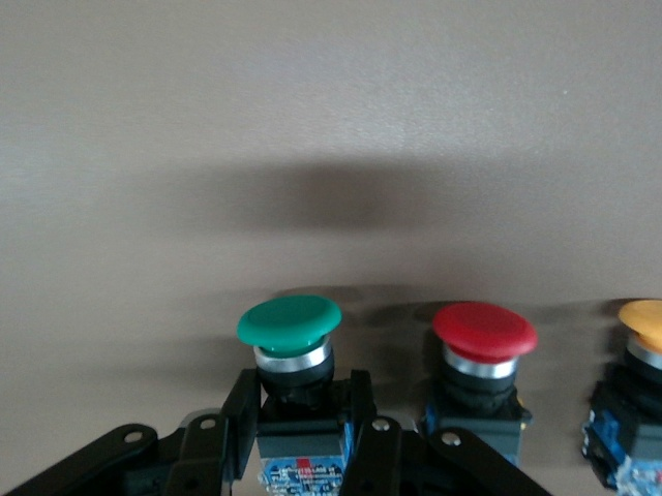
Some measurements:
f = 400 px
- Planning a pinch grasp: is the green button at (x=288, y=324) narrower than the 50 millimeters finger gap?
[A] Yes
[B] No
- A
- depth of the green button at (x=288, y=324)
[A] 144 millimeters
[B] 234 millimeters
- A
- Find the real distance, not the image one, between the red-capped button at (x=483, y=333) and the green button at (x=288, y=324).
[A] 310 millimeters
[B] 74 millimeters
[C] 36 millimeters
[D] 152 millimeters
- B
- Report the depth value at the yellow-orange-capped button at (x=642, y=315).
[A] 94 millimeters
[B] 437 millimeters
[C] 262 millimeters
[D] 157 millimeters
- D
